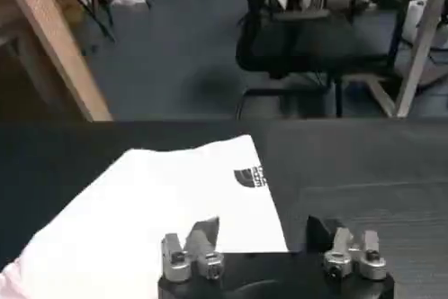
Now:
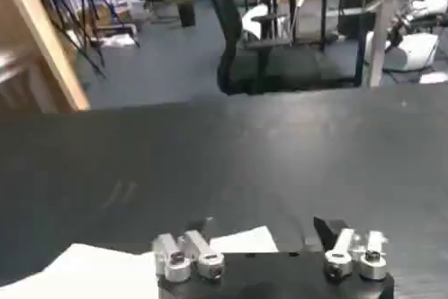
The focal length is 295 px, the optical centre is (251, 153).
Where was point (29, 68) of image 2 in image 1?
[17, 36]
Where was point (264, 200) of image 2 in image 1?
out of view
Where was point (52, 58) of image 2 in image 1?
[42, 28]
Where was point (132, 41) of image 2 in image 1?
[143, 0]
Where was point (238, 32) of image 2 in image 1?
[265, 0]
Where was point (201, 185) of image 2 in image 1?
out of view
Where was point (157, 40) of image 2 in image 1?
[171, 1]
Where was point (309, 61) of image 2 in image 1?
[344, 38]
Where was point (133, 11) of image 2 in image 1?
out of view
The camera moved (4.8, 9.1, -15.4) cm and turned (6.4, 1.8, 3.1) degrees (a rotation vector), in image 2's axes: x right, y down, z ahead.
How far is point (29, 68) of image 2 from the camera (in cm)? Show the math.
Match in image 1: (17, 36)
Lens distortion: small
Corrected for the turn = (17, 36) rotated by (-6.4, -1.8, -3.1) degrees = (5, 83)
Parallax in x = 5 − 29 = -24 px
Pixels from centre = 5 − 251 = -246 px
Depth = (focal length × move right − pixels from centre × move ahead) ÷ parallax = (295 × 4.8 − (-246) × (-15.4)) ÷ (-24) = (1416 − 3788.4) ÷ (-24) = -2372.4 ÷ (-24) = 98.9 cm
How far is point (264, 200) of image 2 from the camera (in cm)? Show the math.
Match in image 1: out of view, so can't triangulate
Depth ≈ 28.8 cm
